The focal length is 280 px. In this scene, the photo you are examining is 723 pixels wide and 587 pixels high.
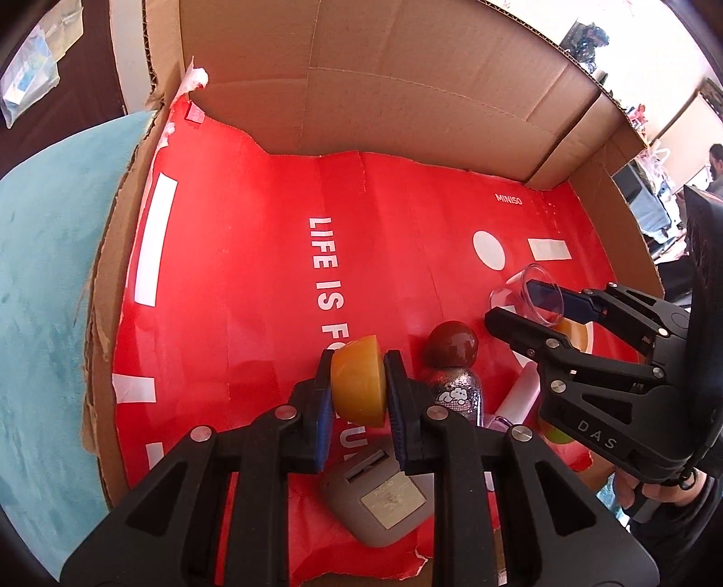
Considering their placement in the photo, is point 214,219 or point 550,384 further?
point 214,219

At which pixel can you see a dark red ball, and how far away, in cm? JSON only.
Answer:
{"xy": [452, 346], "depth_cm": 12.1}

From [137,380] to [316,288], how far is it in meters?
0.10

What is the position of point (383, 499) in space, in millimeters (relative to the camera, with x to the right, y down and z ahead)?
(10, 88, 92)

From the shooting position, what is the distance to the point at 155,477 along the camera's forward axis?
0.04m

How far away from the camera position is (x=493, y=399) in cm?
13.9

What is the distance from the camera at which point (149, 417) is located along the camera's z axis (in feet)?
0.23

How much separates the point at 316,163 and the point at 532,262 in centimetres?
18.5

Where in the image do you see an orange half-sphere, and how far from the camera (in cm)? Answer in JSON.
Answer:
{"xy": [359, 388], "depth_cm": 9.2}

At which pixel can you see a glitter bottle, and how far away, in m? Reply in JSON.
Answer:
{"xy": [456, 393], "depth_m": 0.108}

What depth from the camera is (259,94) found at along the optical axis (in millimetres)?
121

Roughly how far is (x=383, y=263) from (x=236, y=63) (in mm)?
139

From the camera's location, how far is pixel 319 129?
15.6 centimetres

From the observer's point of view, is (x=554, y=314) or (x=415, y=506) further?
(x=554, y=314)

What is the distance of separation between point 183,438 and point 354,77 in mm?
181

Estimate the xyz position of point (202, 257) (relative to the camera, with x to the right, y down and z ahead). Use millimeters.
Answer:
(-69, -14, 108)

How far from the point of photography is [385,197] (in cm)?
16.9

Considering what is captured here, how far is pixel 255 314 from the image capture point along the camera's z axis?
122 millimetres

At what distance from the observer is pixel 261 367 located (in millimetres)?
114

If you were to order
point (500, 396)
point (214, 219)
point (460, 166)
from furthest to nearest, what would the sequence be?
point (460, 166) → point (500, 396) → point (214, 219)
